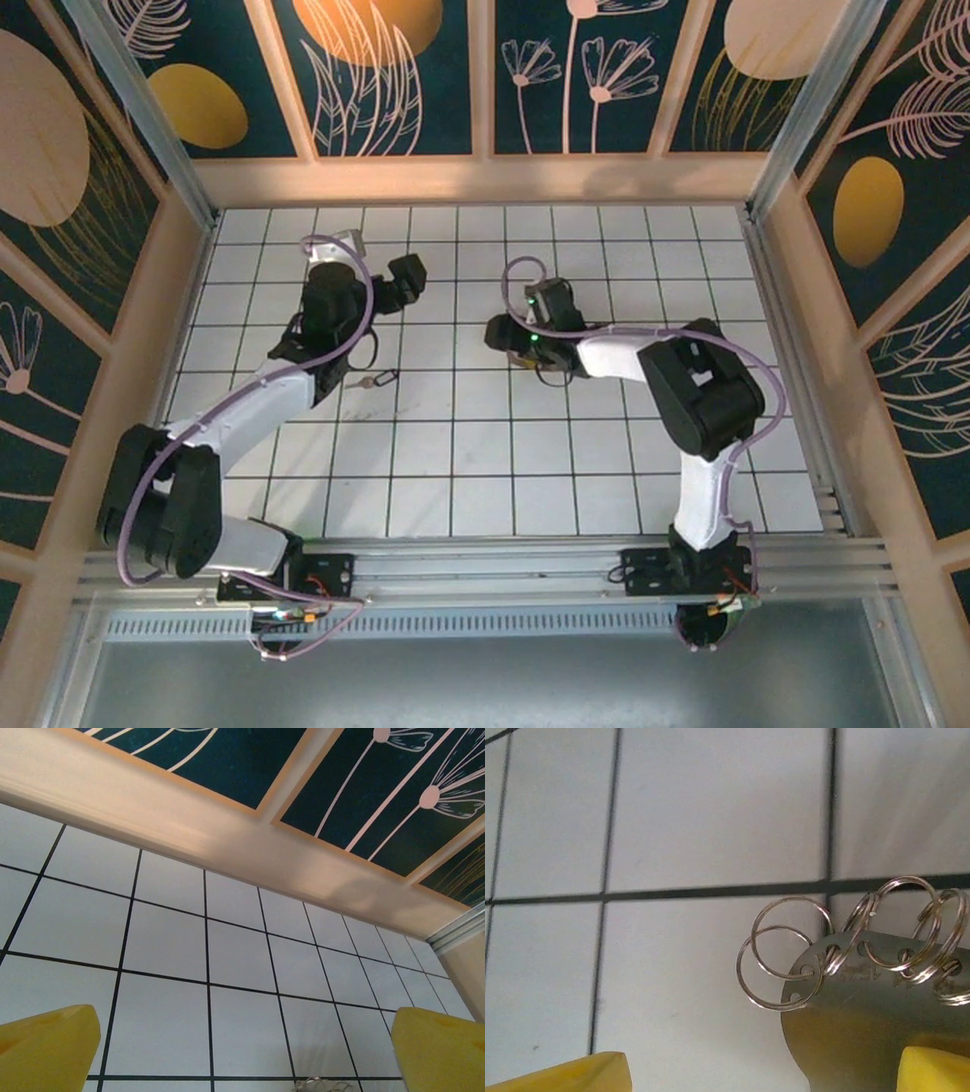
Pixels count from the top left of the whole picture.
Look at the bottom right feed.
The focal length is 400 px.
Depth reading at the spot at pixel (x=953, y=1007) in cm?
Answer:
8.6 centimeters
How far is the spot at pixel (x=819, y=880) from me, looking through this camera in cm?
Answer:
11.2 centimeters
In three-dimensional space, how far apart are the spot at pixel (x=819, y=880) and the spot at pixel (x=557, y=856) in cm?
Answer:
13.6 centimeters
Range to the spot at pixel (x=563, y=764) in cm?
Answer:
20.2 centimeters
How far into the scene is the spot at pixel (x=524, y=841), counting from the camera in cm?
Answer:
21.7 centimeters
